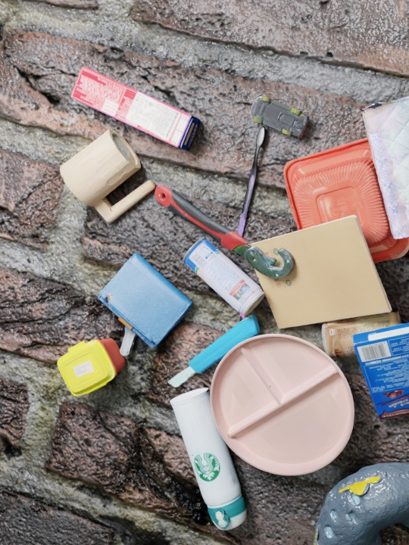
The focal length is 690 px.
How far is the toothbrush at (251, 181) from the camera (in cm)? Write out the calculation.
Edges: (263, 126), (240, 235)
Real size across the view ≈ 17.6 cm
Size in the image = √((263 − 240)² + (235 − 126)²) = 111 px
Distance from the camera = focal length × real size / size in the image = 690 × 17.6 / 111 = 109.4 cm
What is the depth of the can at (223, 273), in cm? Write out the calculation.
Edges: (191, 246), (255, 307)
Real size across the view ≈ 14.0 cm
Size in the image = √((255 − 191)² + (307 − 246)²) = 88 px
Distance from the camera = focal length × real size / size in the image = 690 × 14.0 / 88 = 109.8 cm
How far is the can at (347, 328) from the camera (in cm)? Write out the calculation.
Edges: (322, 335), (401, 322)
Real size across the view ≈ 12.2 cm
Size in the image = √((401 − 322)² + (335 − 322)²) = 80 px
Distance from the camera = focal length × real size / size in the image = 690 × 12.2 / 80 = 105.2 cm
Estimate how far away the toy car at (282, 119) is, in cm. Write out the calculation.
Edges: (251, 106), (305, 128)
Real size across the view ≈ 9.0 cm
Size in the image = √((305 − 251)² + (128 − 106)²) = 58 px
Distance from the camera = focal length × real size / size in the image = 690 × 9.0 / 58 = 107.1 cm
